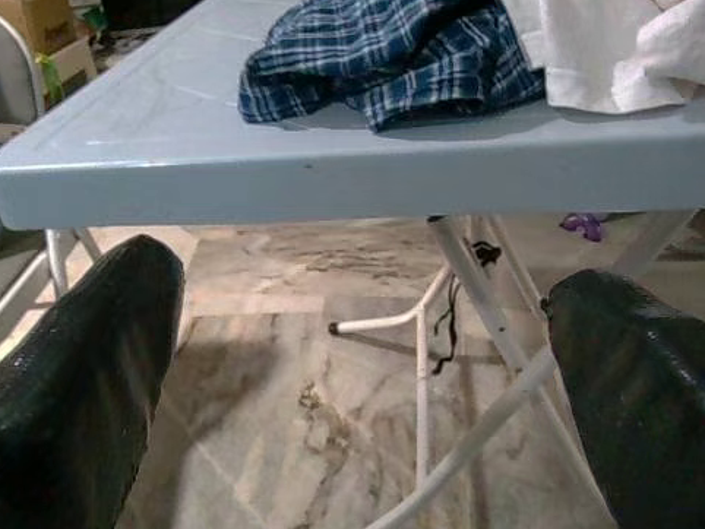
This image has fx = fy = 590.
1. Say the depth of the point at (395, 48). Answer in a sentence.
I'd estimate 31.0 centimetres.
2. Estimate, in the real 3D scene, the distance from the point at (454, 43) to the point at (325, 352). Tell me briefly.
Somewhere around 99.8 centimetres.
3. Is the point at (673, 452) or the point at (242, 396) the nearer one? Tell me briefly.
Going with the point at (673, 452).
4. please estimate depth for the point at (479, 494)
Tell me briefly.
96.9 centimetres, roughly.
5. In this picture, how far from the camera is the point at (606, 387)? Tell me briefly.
Looks like 8.7 centimetres.
